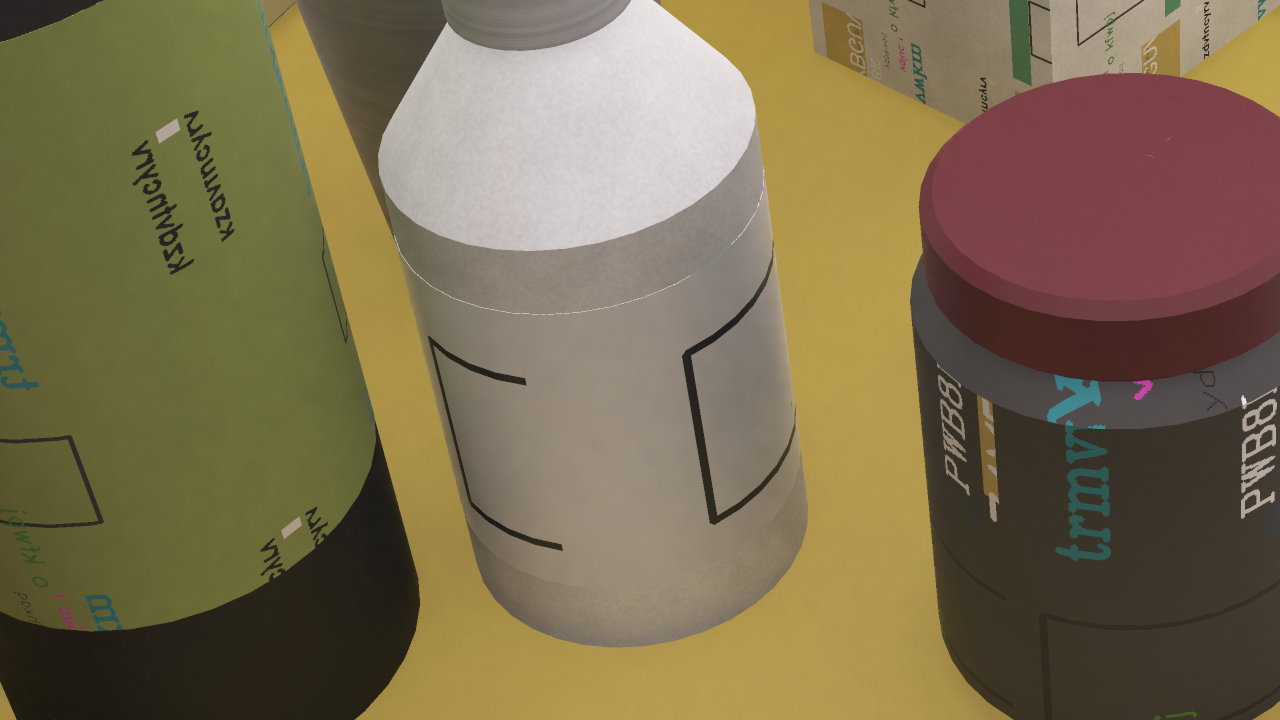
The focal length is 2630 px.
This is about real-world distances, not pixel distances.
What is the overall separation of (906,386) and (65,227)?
0.186 meters

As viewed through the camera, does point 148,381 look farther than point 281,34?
No

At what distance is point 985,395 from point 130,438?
0.420ft

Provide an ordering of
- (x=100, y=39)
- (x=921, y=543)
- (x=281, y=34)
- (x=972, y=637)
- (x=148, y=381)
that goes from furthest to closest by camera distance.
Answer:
(x=281, y=34) > (x=921, y=543) > (x=972, y=637) > (x=148, y=381) > (x=100, y=39)

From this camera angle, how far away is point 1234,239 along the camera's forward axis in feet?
1.215

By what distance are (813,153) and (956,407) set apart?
0.178 metres

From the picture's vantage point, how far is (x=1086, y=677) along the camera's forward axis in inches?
16.11

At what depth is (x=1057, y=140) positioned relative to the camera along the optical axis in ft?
1.291

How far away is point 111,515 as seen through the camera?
0.405 metres

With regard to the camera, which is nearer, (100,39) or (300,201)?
(100,39)

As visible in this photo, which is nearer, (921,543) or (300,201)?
(300,201)

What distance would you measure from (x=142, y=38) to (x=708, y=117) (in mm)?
93

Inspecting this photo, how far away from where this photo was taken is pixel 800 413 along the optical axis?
498 millimetres

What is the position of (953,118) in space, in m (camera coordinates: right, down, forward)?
(0.067, -0.052, 0.562)

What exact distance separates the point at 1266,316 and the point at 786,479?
0.111 m

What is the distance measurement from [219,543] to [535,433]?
54 mm

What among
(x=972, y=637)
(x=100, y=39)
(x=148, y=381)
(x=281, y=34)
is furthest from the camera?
(x=281, y=34)

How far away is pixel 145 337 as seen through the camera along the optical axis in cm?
38.7

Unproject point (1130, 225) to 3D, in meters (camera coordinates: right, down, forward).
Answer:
(0.070, -0.019, 0.376)

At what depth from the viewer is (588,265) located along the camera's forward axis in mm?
403

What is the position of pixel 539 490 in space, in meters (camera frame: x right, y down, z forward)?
(-0.017, 0.022, 0.437)

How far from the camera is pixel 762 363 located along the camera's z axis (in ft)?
1.431

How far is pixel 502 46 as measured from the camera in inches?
15.61
